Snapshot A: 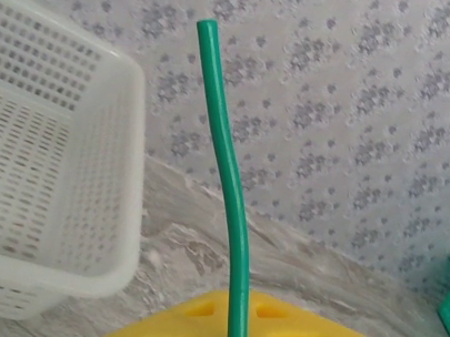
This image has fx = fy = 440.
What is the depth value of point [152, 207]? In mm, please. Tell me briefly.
Estimated at 520 mm.
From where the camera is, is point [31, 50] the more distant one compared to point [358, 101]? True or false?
false
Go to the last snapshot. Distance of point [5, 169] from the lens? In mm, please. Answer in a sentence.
The depth is 420 mm.
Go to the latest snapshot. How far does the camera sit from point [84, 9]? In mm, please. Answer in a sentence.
It's 496 mm away.
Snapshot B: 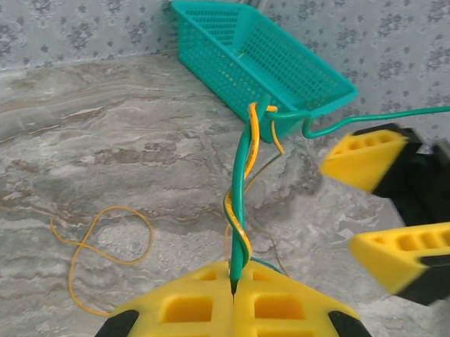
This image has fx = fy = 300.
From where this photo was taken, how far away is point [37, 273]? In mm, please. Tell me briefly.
Maybe 284 mm.
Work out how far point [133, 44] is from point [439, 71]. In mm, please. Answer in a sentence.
I'd say 597 mm.
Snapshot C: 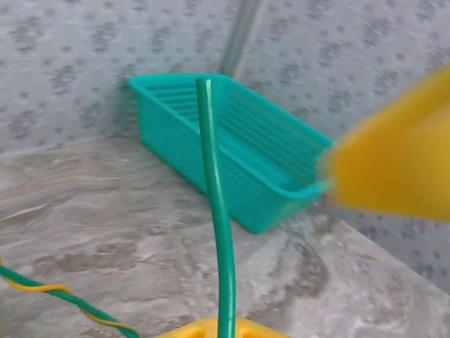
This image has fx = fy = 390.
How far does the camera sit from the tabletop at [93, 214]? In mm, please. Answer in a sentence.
The depth is 494 mm.
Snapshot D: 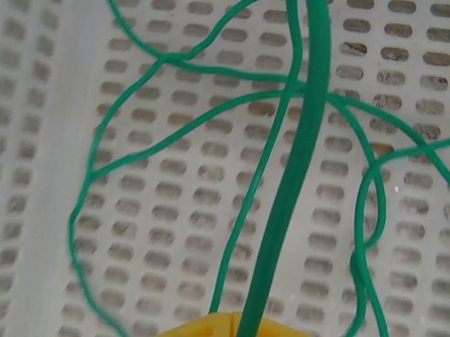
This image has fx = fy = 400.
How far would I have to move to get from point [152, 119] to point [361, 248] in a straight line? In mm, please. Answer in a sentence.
They're about 97 mm apart.
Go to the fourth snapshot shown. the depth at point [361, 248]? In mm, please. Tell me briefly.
Close to 147 mm.
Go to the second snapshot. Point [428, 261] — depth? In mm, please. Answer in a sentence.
That's 159 mm.
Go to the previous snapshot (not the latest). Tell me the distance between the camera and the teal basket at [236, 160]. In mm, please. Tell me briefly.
518 mm, roughly.
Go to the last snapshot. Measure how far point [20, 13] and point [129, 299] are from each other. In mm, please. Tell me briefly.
Around 115 mm, point to point.
